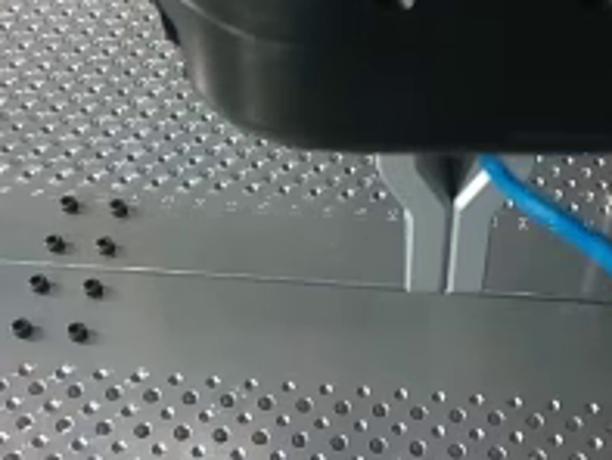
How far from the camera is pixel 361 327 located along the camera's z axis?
522 mm

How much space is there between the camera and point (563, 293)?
0.531m

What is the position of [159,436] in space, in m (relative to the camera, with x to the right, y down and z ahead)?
(-0.073, 0.104, 0.486)

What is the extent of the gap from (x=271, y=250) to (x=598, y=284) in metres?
0.191

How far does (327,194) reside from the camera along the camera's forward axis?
1.924 ft

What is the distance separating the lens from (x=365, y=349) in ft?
1.683

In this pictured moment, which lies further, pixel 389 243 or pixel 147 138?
pixel 147 138

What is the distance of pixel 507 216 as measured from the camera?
0.572m

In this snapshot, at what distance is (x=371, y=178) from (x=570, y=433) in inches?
8.03

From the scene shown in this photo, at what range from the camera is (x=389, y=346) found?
20.21 inches

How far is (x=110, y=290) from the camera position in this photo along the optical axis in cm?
54.6

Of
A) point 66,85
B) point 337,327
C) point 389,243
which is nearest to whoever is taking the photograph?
point 337,327

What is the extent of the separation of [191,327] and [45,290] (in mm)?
88

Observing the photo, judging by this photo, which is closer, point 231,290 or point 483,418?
point 483,418

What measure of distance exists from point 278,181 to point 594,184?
0.655ft

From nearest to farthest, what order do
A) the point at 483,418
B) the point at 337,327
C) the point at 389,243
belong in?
1. the point at 483,418
2. the point at 337,327
3. the point at 389,243

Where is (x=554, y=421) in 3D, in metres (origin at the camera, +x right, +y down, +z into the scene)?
(0.128, 0.099, 0.480)

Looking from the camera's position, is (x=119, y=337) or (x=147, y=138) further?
(x=147, y=138)

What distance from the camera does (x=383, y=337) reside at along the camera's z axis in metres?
0.518

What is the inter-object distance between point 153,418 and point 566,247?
10.05 inches

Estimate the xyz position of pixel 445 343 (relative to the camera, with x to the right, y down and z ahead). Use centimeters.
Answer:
(7.7, 6.2, 51.3)

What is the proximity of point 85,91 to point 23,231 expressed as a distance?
0.407 feet

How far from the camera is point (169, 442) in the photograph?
483mm
